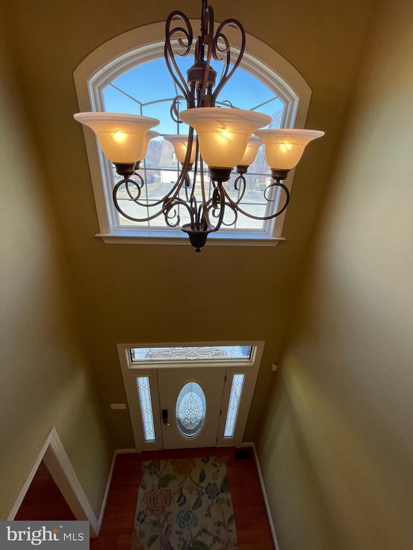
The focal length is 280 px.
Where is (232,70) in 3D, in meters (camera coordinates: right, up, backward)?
(0.08, 0.64, -0.87)

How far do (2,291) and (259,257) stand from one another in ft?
5.67

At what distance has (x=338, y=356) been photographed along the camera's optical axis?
1824mm

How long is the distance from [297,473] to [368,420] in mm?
1254

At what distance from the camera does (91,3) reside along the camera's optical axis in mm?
1492

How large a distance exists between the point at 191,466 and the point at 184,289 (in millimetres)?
2440

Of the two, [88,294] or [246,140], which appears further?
[88,294]

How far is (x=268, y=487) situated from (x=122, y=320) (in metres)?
2.42

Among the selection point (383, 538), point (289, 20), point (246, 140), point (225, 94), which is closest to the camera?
point (246, 140)

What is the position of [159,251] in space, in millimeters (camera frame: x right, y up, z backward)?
(-374, 188, -2188)

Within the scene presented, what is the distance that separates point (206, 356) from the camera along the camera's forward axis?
298 cm

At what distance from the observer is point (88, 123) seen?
0.84 m

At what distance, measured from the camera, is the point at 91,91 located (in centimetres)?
170

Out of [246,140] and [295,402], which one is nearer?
[246,140]

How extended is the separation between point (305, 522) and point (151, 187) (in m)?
2.86

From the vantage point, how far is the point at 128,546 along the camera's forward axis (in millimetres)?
2723

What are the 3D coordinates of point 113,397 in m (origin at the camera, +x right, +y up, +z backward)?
(-1.01, -1.33, -3.00)

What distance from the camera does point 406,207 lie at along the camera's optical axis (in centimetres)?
132

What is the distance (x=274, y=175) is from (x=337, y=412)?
1.60 meters

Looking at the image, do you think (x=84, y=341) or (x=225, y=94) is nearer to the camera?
(x=225, y=94)

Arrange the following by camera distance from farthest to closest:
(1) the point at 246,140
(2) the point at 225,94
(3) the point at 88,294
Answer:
(3) the point at 88,294 → (2) the point at 225,94 → (1) the point at 246,140

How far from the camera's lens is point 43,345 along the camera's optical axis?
5.95ft

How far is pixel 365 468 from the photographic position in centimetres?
150
